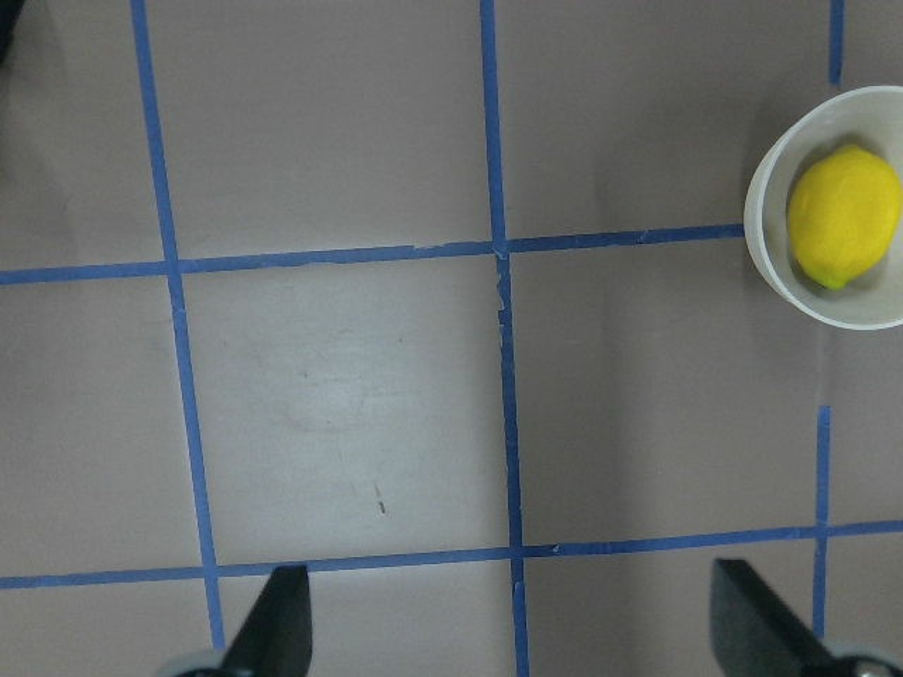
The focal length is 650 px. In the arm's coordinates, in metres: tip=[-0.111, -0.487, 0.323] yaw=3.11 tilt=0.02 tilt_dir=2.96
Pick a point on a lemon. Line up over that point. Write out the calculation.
Lemon: pixel (844, 200)
Going straight down, the gripper lands at: (466, 367)
Gap right in the image ≈ 0.242 m
Gap up in the image ≈ 0.112 m
Image right, in the arm's axes = (cos(yaw), sin(yaw)) = (cos(3.11), sin(3.11)) = (-1.000, 0.032)
Image up, in the arm's axes = (-sin(yaw), cos(yaw)) = (-0.032, -1.000)
Move = gap right × image right + gap up × image up = 0.242 × (-1.000, 0.032) + 0.112 × (-0.032, -1.000) = (-0.246, -0.104) m
New position = tip + move = (-0.111, -0.487) + (-0.246, -0.104) = (-0.357, -0.591) m
Length of the move = √((-0.246)² + (-0.104)²) = 0.267 m
Already lined up (within 0.02 m)? 0.267 ≥ 0.02, so no
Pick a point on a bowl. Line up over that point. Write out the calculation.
Bowl: pixel (864, 116)
Going straight down, the gripper lands at: (466, 367)
Gap right in the image ≈ 0.263 m
Gap up in the image ≈ 0.168 m
Image right, in the arm's axes = (cos(yaw), sin(yaw)) = (cos(3.11), sin(3.11)) = (-1.000, 0.032)
Image up, in the arm's axes = (-sin(yaw), cos(yaw)) = (-0.032, -1.000)
Move = gap right × image right + gap up × image up = 0.263 × (-1.000, 0.032) + 0.168 × (-0.032, -1.000) = (-0.268, -0.160) m
New position = tip + move = (-0.111, -0.487) + (-0.268, -0.160) = (-0.379, -0.647) m
Length of the move = √((-0.268)² + (-0.160)²) = 0.312 m
Already lined up (within 0.02 m)? 0.312 ≥ 0.02, so no
